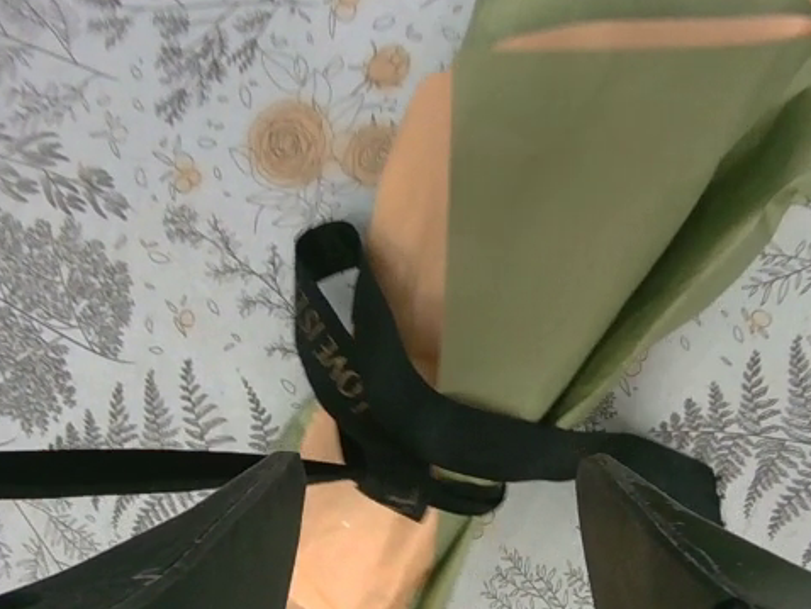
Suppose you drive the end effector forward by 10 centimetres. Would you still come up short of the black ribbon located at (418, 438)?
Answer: no
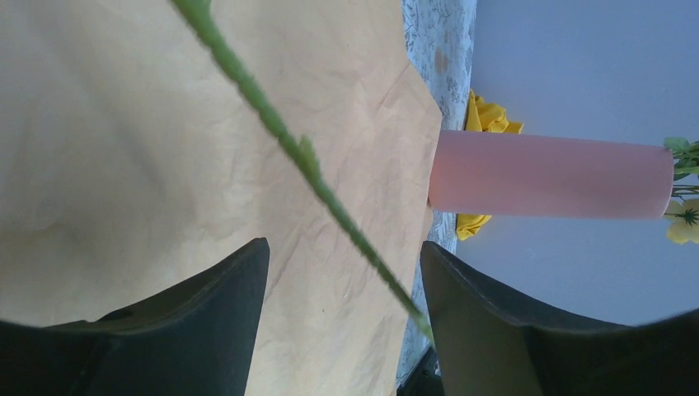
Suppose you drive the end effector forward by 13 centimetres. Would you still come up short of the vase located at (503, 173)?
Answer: yes
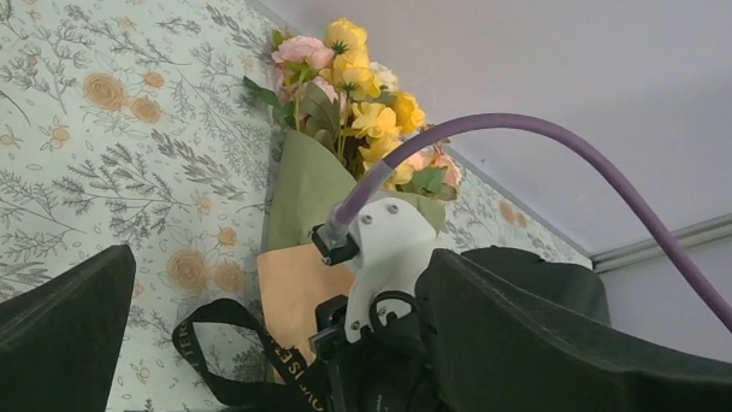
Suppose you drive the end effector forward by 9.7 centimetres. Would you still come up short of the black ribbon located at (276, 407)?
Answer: no
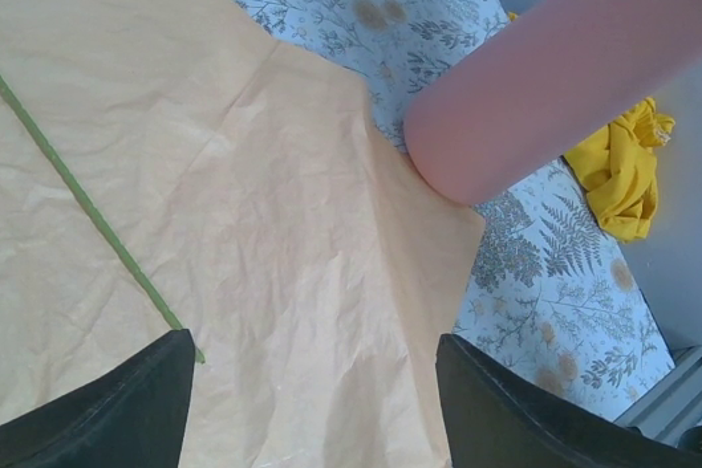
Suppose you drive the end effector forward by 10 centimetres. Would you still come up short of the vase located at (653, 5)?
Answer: yes
